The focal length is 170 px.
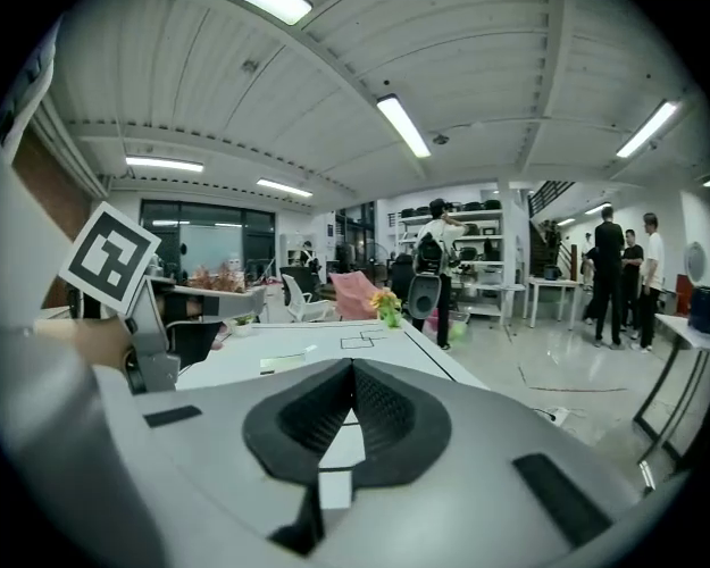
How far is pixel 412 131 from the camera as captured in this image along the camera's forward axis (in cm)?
146.6

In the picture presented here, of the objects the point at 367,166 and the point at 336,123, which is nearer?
the point at 336,123

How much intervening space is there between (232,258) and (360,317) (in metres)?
3.719

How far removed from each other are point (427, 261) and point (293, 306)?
162.6 centimetres

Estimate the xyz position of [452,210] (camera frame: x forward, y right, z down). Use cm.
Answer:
(268.7, 176.5, -130.9)

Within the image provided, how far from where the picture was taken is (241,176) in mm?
2781

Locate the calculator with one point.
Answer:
[284, 364]

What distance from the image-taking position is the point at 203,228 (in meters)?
3.132

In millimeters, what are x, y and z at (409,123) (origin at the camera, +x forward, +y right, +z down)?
(1342, 580, -1693)

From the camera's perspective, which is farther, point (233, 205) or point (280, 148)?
point (233, 205)

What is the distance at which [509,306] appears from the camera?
2.356 metres

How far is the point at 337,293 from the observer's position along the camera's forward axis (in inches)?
90.44

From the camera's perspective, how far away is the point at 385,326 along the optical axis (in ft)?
1.718

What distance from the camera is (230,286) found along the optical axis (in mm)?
513

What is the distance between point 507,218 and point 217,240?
20.124 ft

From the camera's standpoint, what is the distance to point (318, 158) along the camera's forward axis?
2.556 m

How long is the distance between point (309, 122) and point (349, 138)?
2.098 feet

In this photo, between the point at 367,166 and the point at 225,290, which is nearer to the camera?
the point at 225,290
